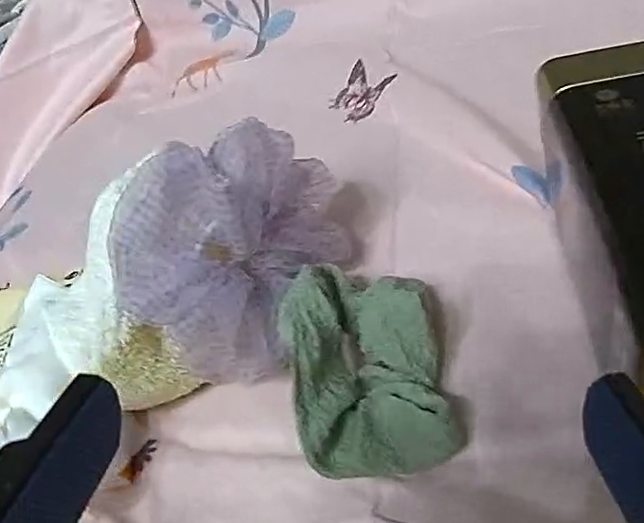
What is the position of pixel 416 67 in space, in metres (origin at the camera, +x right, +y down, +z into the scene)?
(0.069, -0.144, 0.413)

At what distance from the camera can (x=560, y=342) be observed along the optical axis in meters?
0.24

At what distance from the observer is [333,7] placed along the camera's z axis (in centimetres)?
51.1

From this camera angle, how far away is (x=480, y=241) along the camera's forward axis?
0.29m

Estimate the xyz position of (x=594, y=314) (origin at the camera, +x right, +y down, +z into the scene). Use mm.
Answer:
(107, 22, 212)

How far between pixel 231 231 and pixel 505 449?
0.478 feet

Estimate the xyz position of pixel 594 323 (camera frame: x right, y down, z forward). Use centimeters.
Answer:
(11.0, 2.7, 21.7)

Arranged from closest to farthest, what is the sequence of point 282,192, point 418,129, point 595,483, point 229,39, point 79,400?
1. point 79,400
2. point 595,483
3. point 282,192
4. point 418,129
5. point 229,39

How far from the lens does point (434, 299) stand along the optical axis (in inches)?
10.96

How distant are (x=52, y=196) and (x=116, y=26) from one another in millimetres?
228

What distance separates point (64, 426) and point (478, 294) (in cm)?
21.7

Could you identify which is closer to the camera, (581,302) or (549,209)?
(581,302)

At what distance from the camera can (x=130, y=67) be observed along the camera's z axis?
1.919ft

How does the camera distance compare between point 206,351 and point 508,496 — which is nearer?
point 508,496

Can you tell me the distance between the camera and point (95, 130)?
0.52m

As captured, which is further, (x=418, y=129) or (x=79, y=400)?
(x=418, y=129)

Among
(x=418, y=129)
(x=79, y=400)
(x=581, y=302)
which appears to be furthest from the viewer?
(x=418, y=129)

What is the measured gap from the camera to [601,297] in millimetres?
188

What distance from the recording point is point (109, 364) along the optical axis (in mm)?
254

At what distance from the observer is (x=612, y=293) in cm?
16.5

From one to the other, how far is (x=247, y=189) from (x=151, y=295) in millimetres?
62

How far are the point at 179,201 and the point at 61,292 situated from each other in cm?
9.9

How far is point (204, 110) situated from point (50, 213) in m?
0.16
